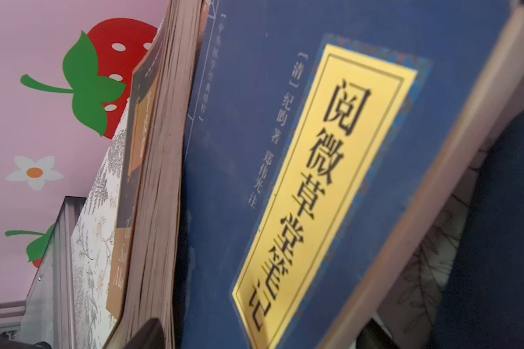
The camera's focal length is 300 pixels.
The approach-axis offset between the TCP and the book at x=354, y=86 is 1.8cm.
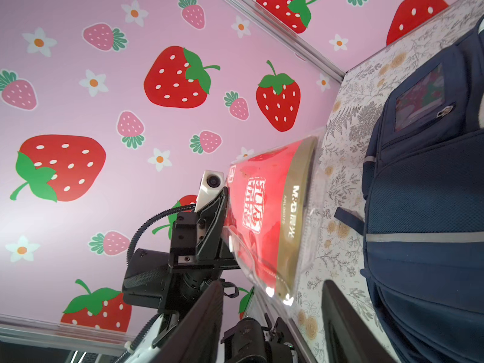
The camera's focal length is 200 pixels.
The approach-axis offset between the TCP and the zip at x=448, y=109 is 19.9cm.
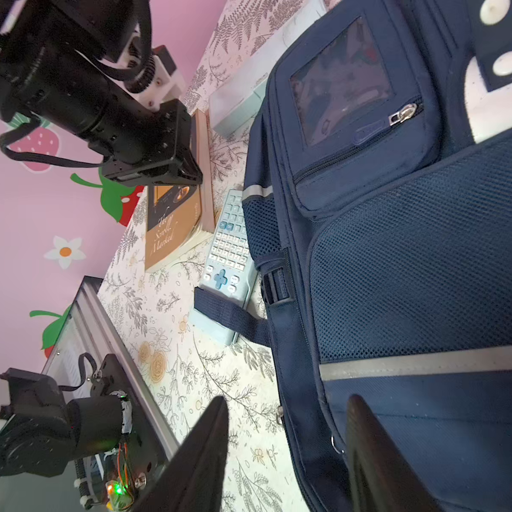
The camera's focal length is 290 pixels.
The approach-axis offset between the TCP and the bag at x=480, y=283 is 5.7cm.
